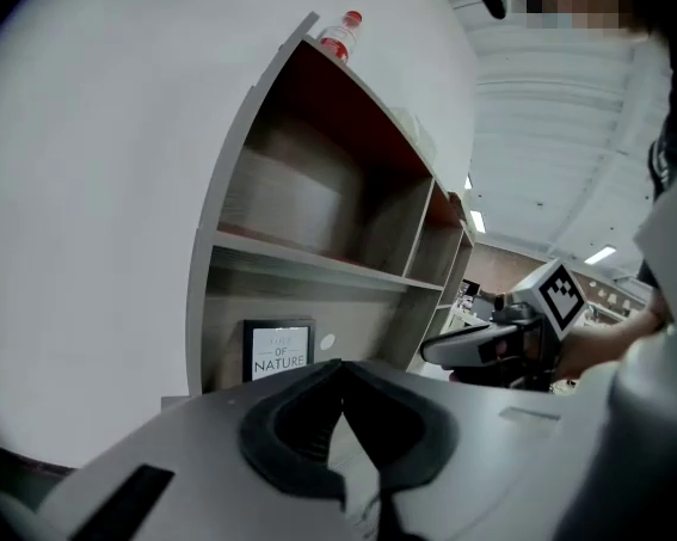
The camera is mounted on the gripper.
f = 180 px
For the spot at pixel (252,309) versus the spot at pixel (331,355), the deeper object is the spot at pixel (331,355).
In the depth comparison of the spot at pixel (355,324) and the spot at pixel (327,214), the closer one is the spot at pixel (327,214).
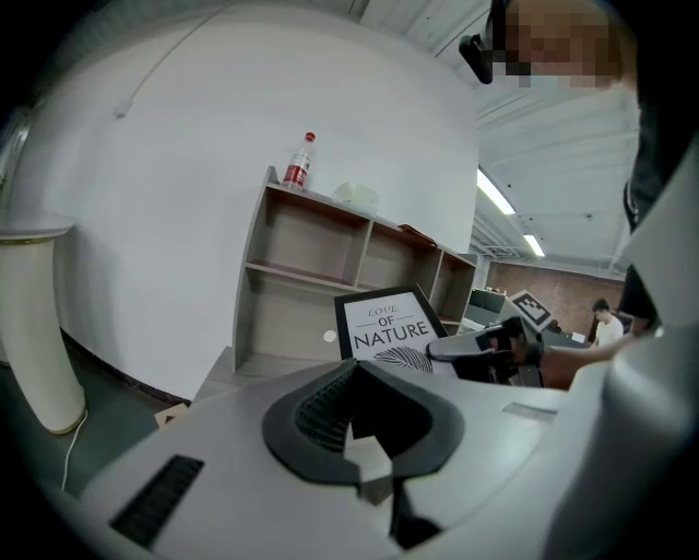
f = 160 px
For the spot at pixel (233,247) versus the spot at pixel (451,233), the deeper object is the spot at pixel (451,233).
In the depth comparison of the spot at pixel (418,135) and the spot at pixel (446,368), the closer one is the spot at pixel (446,368).
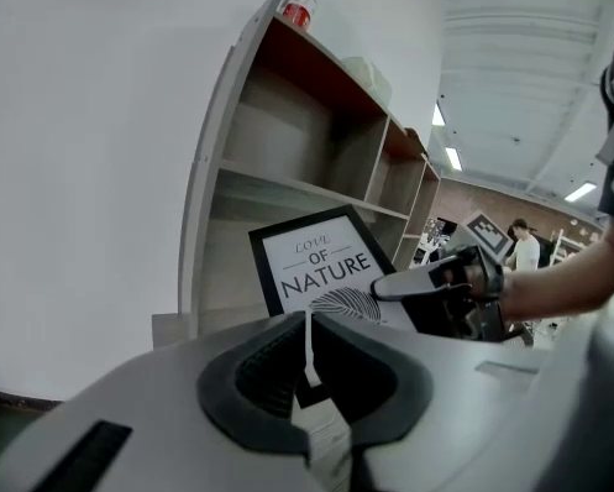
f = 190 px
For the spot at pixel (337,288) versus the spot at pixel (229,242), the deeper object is the spot at pixel (229,242).
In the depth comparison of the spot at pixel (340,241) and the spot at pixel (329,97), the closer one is the spot at pixel (340,241).
